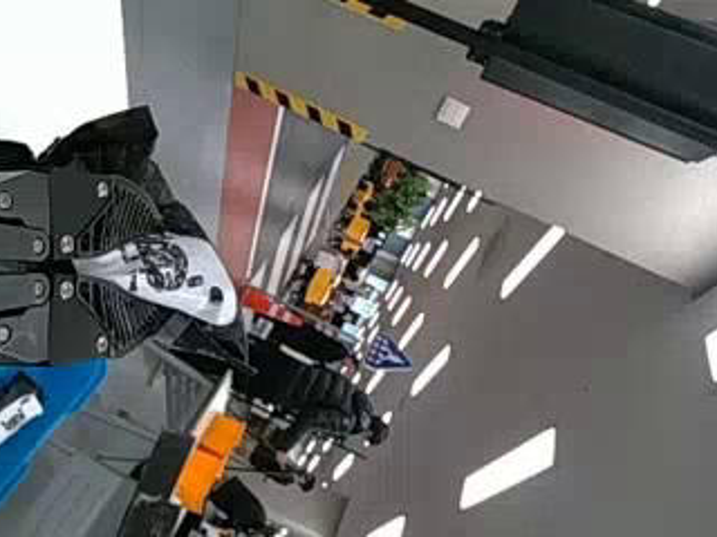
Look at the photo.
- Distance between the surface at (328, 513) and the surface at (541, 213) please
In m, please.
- approximately 4.48 m
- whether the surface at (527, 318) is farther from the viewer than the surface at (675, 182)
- yes
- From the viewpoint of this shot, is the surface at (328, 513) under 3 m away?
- no
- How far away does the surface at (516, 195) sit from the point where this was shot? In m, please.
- approximately 2.56 m
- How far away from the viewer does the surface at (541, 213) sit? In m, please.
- approximately 2.58 m
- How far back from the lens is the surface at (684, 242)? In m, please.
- approximately 2.45 m
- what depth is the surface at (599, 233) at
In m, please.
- approximately 2.56 m
